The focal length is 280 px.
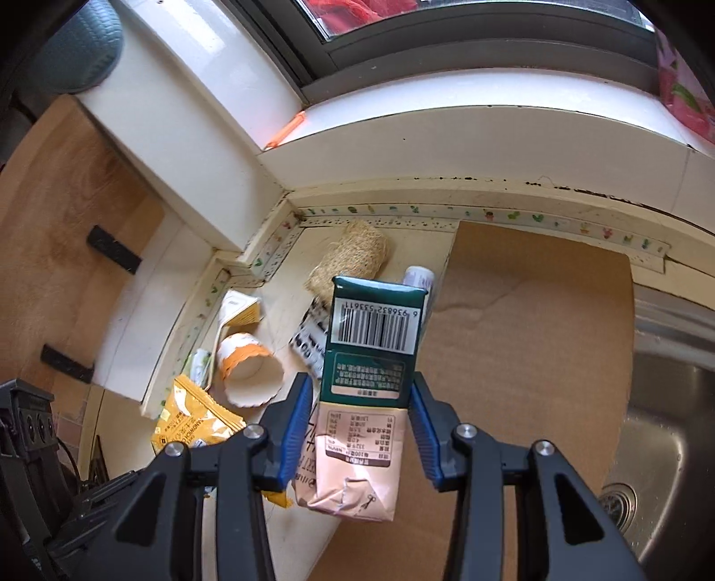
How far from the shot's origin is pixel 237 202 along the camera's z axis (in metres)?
0.305

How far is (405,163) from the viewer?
0.241 meters

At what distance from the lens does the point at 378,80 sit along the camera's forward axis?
0.255m

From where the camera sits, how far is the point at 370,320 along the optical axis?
0.113 metres

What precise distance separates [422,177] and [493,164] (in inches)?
2.94

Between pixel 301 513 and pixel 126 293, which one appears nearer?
pixel 301 513

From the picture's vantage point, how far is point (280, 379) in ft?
0.848

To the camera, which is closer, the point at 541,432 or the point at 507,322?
the point at 541,432

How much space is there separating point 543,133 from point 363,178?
197 mm

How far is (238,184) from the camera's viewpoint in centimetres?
29.9

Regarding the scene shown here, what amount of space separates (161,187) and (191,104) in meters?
0.108

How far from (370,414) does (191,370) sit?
0.306 metres

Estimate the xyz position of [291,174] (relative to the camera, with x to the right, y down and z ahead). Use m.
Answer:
(-0.088, -0.176, 0.323)

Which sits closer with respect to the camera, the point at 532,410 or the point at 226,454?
the point at 226,454

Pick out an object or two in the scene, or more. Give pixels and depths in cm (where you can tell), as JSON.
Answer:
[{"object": "steel sink", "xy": [662, 425]}, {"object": "brown cardboard sheet", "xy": [536, 335], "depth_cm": 16.3}]

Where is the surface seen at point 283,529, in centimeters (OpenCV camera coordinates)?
(-6.8, 20.1, 17.9)

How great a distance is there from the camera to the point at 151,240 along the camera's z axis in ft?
0.940

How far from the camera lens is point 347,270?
0.768ft
